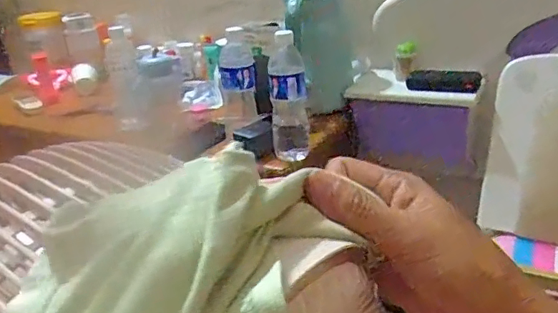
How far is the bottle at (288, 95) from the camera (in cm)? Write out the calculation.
Edges: (283, 29), (293, 162)
Physical size ≈ 23.4 cm
Size in the image = sqrt((293 - 283)^2 + (162 - 29)^2) = 133 px
Focal length ≈ 510 px
Distance from the camera = focal length * physical size / size in the image = 510 * 23.4 / 133 = 89.7 cm
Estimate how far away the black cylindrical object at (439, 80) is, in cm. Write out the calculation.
Edges: (405, 80), (481, 82)
Physical size ≈ 15.4 cm
Size in the image = sqrt((481 - 405)^2 + (82 - 80)^2) = 76 px
Distance from the camera = focal length * physical size / size in the image = 510 * 15.4 / 76 = 103.3 cm
